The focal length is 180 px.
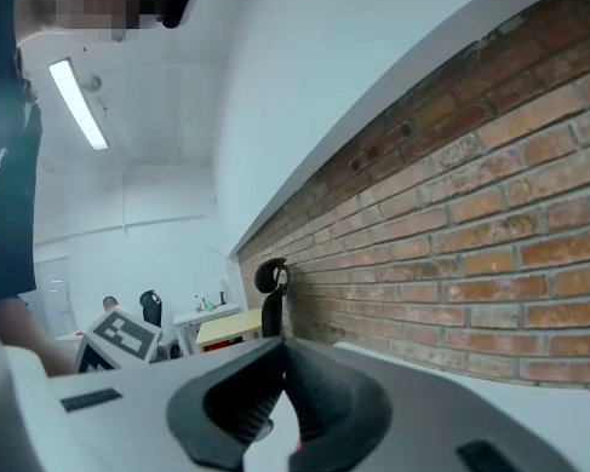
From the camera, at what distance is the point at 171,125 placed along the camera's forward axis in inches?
75.15

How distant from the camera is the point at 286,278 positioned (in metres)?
0.952

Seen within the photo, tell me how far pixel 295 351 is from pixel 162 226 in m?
2.768

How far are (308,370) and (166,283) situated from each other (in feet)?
8.525

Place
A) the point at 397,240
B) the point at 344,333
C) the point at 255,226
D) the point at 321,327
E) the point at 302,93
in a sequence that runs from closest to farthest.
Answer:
the point at 397,240 < the point at 302,93 < the point at 344,333 < the point at 321,327 < the point at 255,226

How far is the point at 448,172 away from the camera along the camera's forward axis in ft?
1.054

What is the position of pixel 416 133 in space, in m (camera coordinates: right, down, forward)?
(0.289, -0.251, 0.369)

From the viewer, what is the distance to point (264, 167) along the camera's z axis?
0.850 metres

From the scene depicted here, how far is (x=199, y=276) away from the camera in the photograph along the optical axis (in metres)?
2.230

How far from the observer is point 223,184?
1914mm

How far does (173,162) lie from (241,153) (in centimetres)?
210.4

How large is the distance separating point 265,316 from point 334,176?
60.6 cm

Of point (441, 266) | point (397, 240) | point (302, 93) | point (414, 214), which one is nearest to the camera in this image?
point (441, 266)

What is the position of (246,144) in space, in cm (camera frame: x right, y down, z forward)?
(-29.7, -57.0, 106.8)

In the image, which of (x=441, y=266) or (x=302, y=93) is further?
(x=302, y=93)

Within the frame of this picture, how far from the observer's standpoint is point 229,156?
1.532m

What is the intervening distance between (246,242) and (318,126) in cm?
144.5

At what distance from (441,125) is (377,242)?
34.6 cm

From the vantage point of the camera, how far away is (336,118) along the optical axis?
41.3 centimetres

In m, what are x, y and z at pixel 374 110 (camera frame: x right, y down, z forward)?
(0.194, -0.310, 0.388)

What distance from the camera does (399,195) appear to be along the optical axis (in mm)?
440

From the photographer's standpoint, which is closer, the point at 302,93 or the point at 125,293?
the point at 302,93

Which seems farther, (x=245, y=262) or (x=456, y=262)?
(x=245, y=262)
